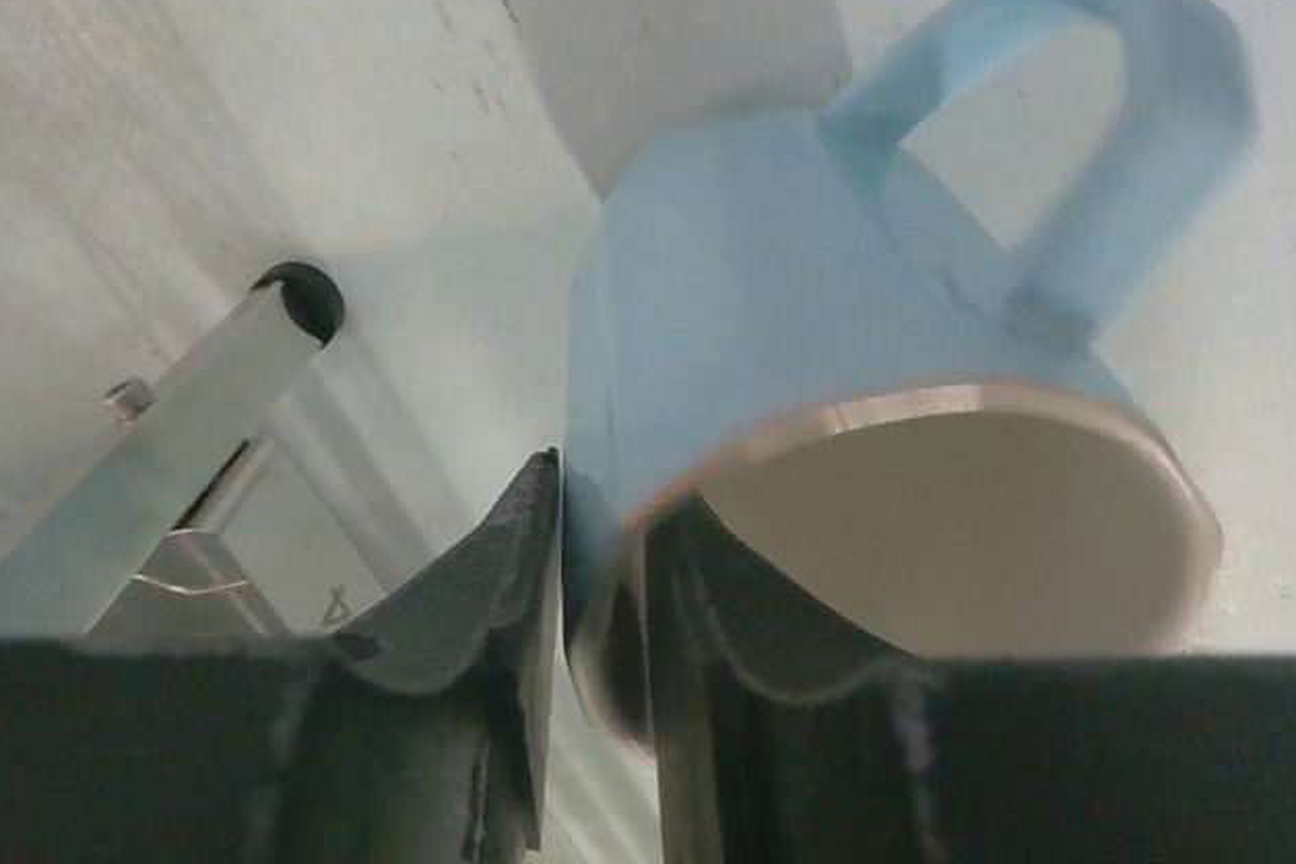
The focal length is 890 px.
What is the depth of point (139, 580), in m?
0.216
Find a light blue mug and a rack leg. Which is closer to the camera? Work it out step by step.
Light blue mug: pixel (803, 287), depth ≈ 13.3 cm
Rack leg: pixel (174, 452), depth ≈ 17.1 cm
Depths: 13.3 < 17.1
Closer to the camera: light blue mug
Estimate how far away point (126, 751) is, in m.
0.031
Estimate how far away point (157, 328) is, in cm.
23.9
